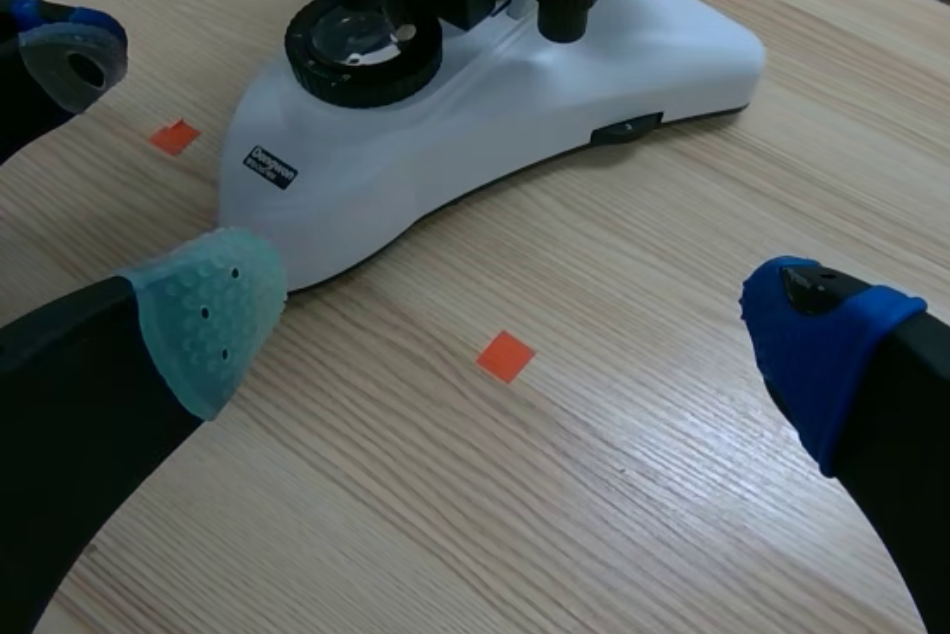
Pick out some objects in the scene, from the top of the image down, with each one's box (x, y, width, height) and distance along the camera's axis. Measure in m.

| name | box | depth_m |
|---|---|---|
| orange tape square | [150, 119, 50, 36] | 0.354 |
| orange tape square | [477, 332, 58, 52] | 0.306 |

